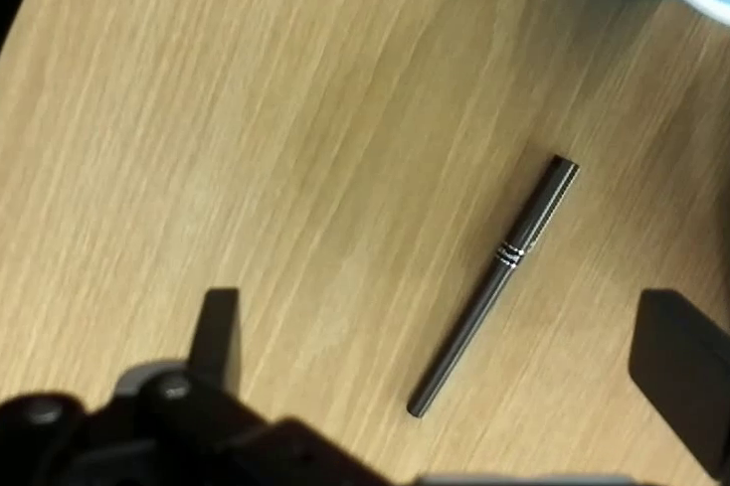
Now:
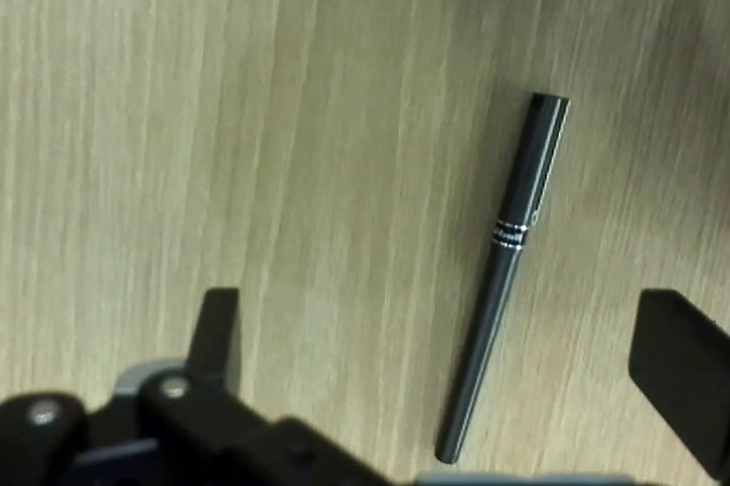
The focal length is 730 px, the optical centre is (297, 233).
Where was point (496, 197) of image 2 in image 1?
[506, 224]
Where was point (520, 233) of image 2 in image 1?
[518, 255]
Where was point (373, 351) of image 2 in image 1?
[381, 317]
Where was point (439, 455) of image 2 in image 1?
[409, 409]
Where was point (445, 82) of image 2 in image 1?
[492, 129]
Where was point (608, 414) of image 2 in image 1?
[544, 411]
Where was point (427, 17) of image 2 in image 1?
[492, 78]
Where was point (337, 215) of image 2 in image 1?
[384, 206]
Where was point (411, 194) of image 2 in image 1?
[444, 205]
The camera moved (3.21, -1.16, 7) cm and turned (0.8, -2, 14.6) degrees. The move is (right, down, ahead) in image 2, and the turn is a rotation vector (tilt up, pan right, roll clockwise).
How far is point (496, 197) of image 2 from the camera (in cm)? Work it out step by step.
Match in image 1: (506, 224)
Lens distortion: small
Corrected for the turn = (506, 224) rotated by (-0.8, 2, -14.6) degrees = (526, 178)
Shift in x = 526 - 496 = 30 px
Pixels from centre = 526 - 297 = 229 px
Depth = (focal length * move right - pixels from centre * move ahead) / shift = (730 * 3.21 - 229 * 7) / 30 = (2343.3 - 1603) / 30 = 740.3 / 30 = 24.7 cm
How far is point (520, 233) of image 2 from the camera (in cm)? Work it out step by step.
Match in image 1: (518, 255)
Lens distortion: small
Corrected for the turn = (518, 255) rotated by (-0.8, 2, -14.6) degrees = (546, 205)
Shift in y = 205 - 233 = -28 px
Pixels from centre = 205 - 233 = -28 px
Depth = (focal length * move down - pixels from centre * move ahead) / shift = (730 * (-1.16) - (-28) * 7) / (-28) = (-846.8 - (-196)) / (-28) = -650.8 / (-28) = 23.2 cm
